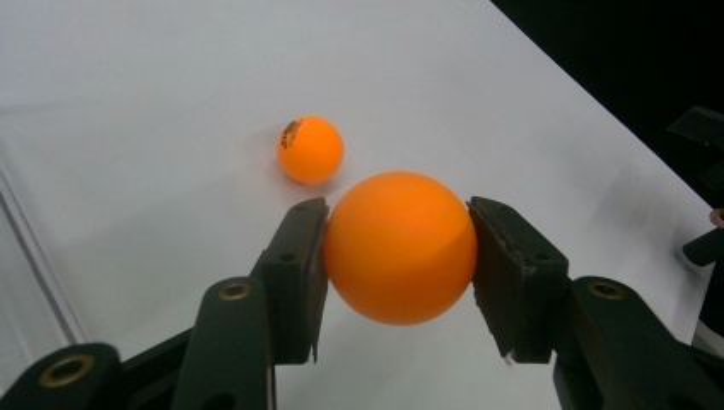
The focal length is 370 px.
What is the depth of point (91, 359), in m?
0.054
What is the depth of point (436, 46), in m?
0.393
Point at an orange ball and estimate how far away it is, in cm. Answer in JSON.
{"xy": [400, 241], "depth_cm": 7.9}
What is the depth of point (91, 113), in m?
0.204
